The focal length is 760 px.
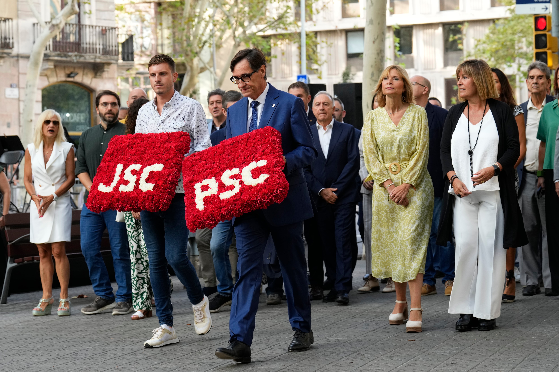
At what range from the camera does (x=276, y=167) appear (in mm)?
5559

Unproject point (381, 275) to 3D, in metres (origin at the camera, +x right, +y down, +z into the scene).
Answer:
(0.96, 0.85, 7.10)

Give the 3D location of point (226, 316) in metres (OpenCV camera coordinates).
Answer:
(-0.56, 1.37, 7.91)

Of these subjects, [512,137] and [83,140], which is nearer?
[512,137]

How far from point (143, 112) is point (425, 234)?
9.17 feet

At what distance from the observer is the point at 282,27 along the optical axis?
38.8m

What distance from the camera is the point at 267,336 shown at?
265 inches

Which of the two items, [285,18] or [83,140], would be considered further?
[285,18]

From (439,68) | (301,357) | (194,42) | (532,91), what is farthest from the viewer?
(439,68)

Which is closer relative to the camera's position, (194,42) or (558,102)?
(558,102)

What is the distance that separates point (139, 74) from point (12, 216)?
106 feet

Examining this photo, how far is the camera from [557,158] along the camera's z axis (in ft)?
25.2

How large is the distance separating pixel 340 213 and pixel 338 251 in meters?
0.45

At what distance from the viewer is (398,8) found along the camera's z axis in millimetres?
52312

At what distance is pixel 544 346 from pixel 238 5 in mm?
31451

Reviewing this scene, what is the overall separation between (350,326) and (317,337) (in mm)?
596

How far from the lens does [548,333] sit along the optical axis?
251 inches

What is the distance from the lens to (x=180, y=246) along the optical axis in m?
6.40

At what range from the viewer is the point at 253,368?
554 centimetres

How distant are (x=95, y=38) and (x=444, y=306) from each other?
32280 millimetres

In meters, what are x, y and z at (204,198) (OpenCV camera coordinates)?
(-0.58, 0.09, 5.77)

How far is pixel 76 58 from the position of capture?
3662 cm

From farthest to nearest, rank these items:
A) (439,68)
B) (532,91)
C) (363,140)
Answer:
1. (439,68)
2. (532,91)
3. (363,140)
